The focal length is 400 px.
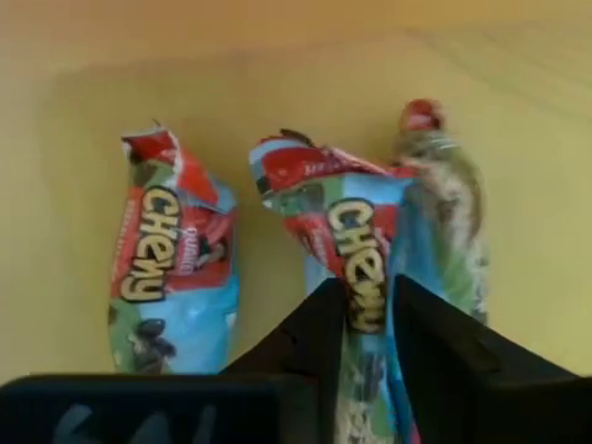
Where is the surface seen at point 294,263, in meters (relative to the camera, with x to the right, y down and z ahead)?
(0.000, 0.014, 0.137)

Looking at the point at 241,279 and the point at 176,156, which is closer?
the point at 176,156

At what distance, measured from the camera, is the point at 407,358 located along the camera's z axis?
87 millimetres

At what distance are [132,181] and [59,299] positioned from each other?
63 millimetres

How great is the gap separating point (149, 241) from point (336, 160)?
5.0 centimetres

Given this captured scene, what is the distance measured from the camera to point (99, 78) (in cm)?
12.4

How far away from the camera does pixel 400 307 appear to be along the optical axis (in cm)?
8.9

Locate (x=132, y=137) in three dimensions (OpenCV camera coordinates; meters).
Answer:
(-0.040, -0.021, 0.101)

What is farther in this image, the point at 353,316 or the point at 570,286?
the point at 570,286

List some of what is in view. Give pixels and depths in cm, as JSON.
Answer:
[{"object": "granola bar", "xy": [357, 242], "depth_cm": 9.9}]

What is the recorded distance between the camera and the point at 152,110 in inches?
4.98

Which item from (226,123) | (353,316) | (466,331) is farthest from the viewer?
(226,123)

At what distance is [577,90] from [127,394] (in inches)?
6.21

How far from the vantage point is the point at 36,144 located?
12.7cm

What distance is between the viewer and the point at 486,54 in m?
0.126

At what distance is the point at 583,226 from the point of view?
13.7 centimetres

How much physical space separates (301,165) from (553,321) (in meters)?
0.117

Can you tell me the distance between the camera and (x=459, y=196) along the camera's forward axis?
0.108 meters
